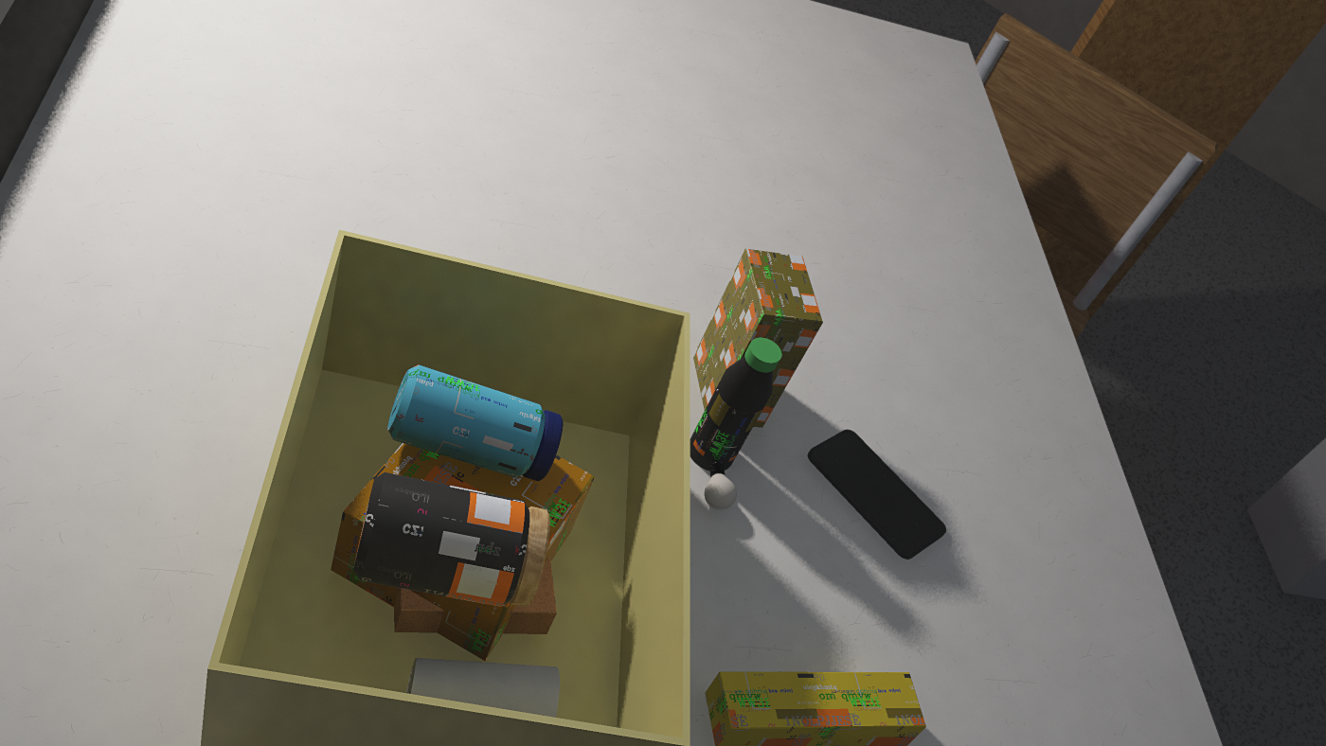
Operator: what is distance between the jar at pixel (452, 541) and the phone at pixel (877, 493)
Use centimetres. No need to be exact. Just the number.
Robot: 51
Operator: Can you tell me which is farther away, the jar at pixel (452, 541) or the phone at pixel (877, 493)?
Robot: phone
Operator: How much deeper does the bulb at pixel (719, 488) sit in the image than the spot at (248, 733) in centimetres? No need to be exact. Just the number.
Robot: 35
Operator: Could you estimate how far the spot at (807, 491) is from the camera in centimetres? No need to be exact. Just the number.
Robot: 121
Operator: Tell me the distance between the bulb at pixel (719, 488) and the spot at (582, 253). Use centimetres. No need to be exact. Just the number.
Robot: 34
Operator: What's the distance from my viewpoint to the box at pixel (760, 311) in centimetres? No need to be exact. Just the number.
Robot: 112
